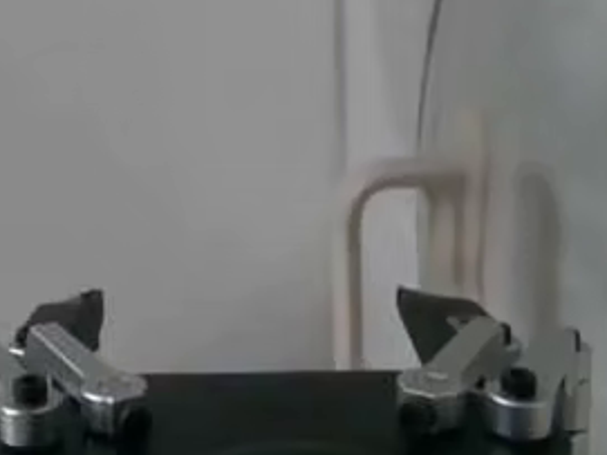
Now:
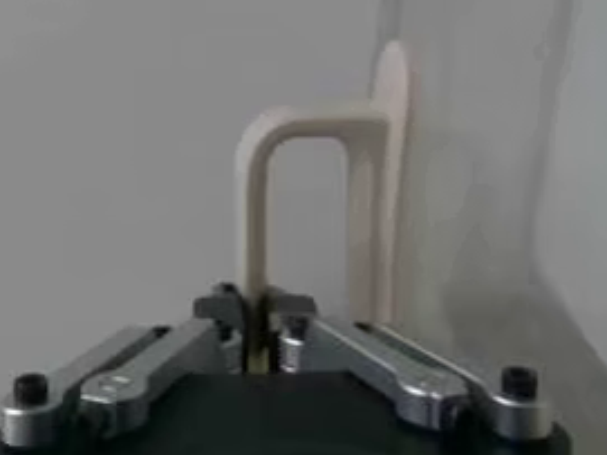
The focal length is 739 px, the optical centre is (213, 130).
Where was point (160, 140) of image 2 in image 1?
[3, 240]
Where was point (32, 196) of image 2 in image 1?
out of view
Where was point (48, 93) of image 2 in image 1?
out of view
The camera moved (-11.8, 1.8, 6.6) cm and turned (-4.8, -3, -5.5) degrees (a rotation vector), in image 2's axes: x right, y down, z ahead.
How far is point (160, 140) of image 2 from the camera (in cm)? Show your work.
In image 1: (3, 240)
Lens distortion: small
Without the rotation = (3, 240) rotated by (4.8, 3, 5.5) degrees = (39, 158)
Disparity in x = 39 − 160 = -121 px
Pixels from centre = 39 − 213 = -174 px
Depth = (focal length × move right − pixels from centre × move ahead) / disparity = (739 × (-11.8) − (-174) × 6.6) / (-121) = (-8720.2 − (-1148.4)) / (-121) = -7571.8 / (-121) = 62.6 cm
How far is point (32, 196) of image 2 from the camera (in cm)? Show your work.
In image 1: out of view, so can't triangulate
Depth ≈ 65.7 cm
